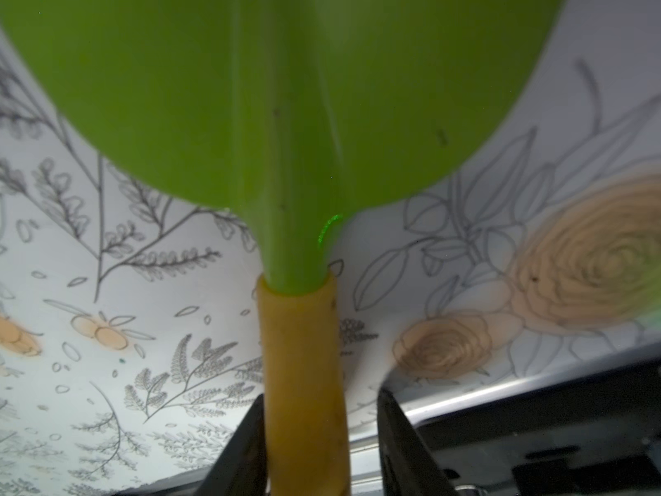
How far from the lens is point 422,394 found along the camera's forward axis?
0.301 feet

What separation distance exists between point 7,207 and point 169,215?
41mm

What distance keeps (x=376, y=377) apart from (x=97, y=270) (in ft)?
0.281

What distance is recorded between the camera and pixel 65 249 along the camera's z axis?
0.070 m

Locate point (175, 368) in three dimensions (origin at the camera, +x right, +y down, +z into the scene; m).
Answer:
(-0.055, 0.040, 0.095)

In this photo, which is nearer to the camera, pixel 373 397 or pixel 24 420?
pixel 373 397

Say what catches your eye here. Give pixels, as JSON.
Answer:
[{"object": "yellow-handled lime-green hand trowel", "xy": [285, 107]}]

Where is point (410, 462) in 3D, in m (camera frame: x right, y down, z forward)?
(0.019, 0.047, 0.065)

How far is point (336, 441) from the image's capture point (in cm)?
7.3

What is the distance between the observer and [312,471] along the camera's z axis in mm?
72

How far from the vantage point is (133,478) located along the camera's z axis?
0.539 ft

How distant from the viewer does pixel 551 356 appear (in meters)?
0.077

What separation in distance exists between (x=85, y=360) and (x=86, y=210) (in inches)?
2.58

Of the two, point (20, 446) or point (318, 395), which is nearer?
point (318, 395)

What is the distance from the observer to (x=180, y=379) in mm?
98

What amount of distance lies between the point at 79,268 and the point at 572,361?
136mm

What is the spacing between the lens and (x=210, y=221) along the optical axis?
6.2 centimetres

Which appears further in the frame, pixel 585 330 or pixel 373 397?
pixel 373 397
